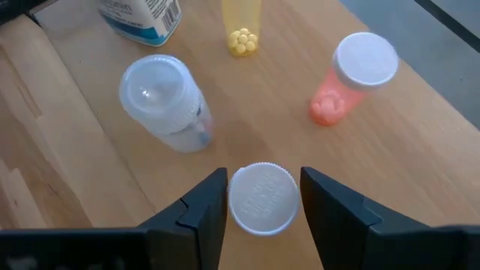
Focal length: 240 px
- If this shot were printed on clear film and looked at from the back, would the orange bottle near (261, 199) appear on the left or right of the white cap near (352, 75)?
- right
- If a scanner read the photo column by column starting from the right, which would it reach first: the white cap near (352, 75) or the orange bottle near (261, 199)?
- the white cap
- If y coordinates were measured upward from the bottom edge of the photo, which of the orange bottle near (261, 199) or the white cap near (352, 75) would have the larger y?
- the white cap
